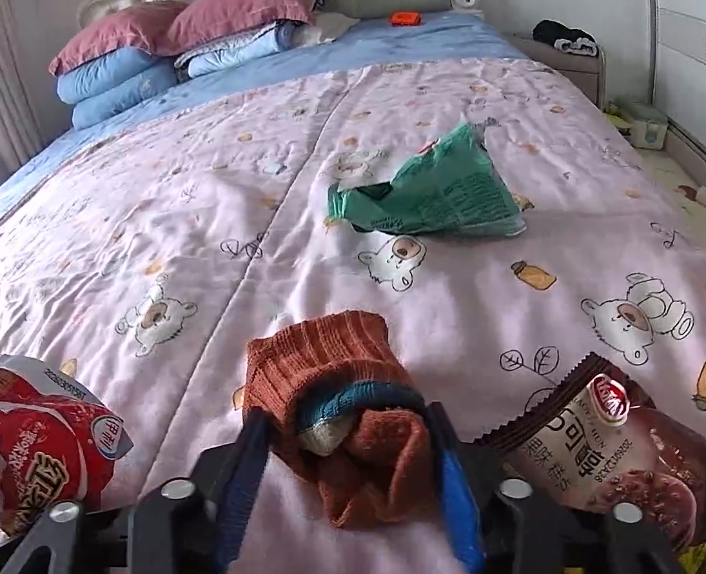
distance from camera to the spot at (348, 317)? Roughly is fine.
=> About 136 mm from the camera.
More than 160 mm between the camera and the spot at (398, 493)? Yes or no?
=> No.
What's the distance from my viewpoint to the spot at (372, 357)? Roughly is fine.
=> It's roughly 120 mm from the lens.
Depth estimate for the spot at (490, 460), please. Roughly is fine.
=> It's about 83 mm away.
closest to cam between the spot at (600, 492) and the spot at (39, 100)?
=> Going with the spot at (600, 492).
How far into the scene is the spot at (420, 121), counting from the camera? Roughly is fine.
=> 346 mm.
